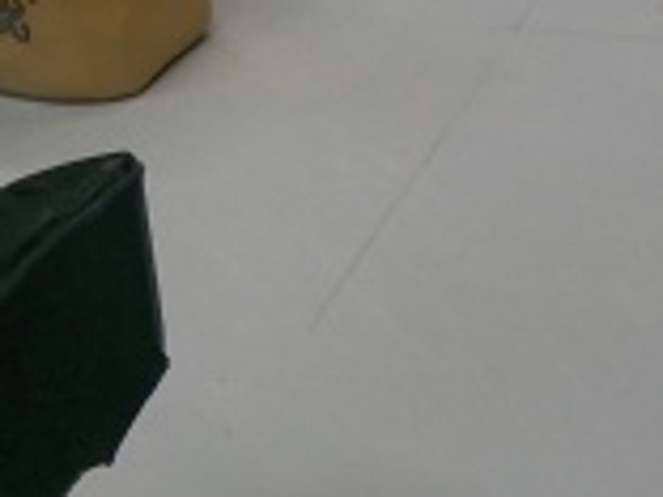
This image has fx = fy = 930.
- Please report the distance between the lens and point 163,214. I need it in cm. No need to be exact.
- ~26 cm
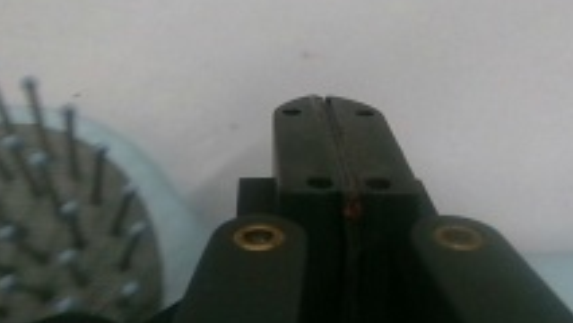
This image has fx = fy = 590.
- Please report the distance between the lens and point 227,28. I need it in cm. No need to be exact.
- ~14 cm
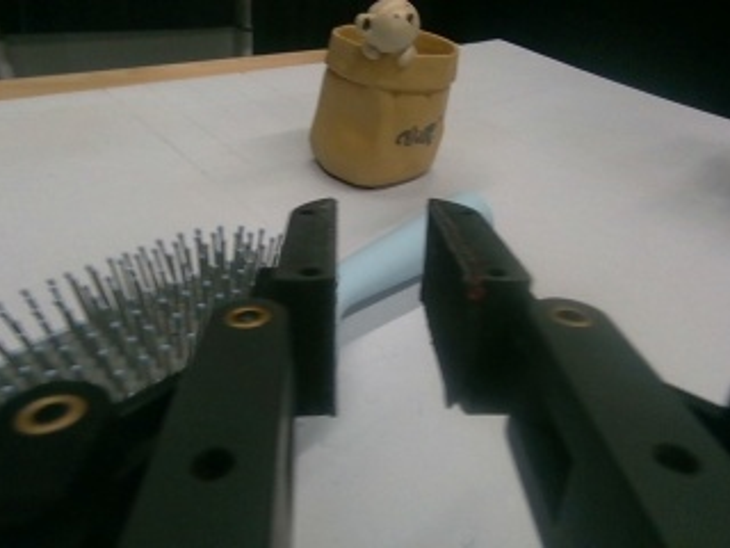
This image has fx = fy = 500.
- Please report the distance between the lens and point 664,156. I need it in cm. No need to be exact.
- ~42 cm
